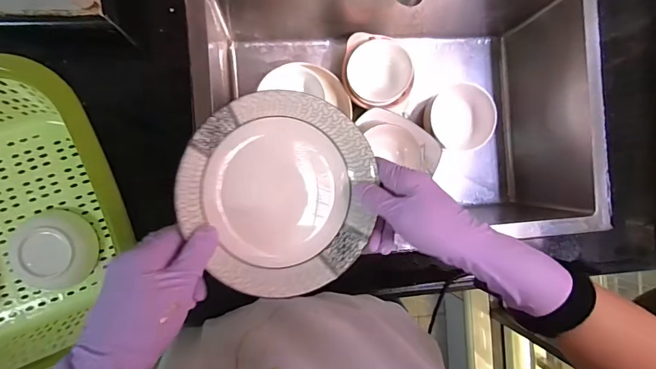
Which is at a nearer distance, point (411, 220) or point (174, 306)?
point (174, 306)

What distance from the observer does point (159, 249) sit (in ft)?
0.944

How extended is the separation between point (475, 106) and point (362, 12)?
277 millimetres

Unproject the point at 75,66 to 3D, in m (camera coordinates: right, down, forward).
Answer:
(-0.316, -0.148, 0.483)

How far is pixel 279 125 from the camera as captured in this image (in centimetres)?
34.8

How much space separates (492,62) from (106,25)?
679mm

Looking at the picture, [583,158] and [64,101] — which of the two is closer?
[64,101]

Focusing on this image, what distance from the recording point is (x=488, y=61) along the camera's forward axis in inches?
30.38

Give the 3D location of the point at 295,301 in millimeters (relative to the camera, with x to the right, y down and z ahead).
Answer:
(-38, 139, 458)

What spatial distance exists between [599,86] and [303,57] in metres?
0.485

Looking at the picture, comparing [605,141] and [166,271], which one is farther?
[605,141]

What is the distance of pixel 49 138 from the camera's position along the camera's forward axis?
1.544ft

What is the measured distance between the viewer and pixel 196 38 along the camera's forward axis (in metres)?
0.501

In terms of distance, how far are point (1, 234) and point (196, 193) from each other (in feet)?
1.075

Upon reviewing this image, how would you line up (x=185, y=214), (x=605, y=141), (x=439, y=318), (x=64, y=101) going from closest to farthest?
(x=185, y=214) → (x=64, y=101) → (x=605, y=141) → (x=439, y=318)

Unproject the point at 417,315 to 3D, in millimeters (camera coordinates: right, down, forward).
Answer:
(325, 472, 1395)

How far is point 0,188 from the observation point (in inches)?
18.39

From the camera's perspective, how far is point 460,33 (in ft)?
2.596

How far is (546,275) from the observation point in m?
0.321

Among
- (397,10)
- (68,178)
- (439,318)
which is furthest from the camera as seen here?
(439,318)

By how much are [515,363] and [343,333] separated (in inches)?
47.07

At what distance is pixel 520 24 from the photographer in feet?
2.400

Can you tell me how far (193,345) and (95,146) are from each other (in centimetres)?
23.1
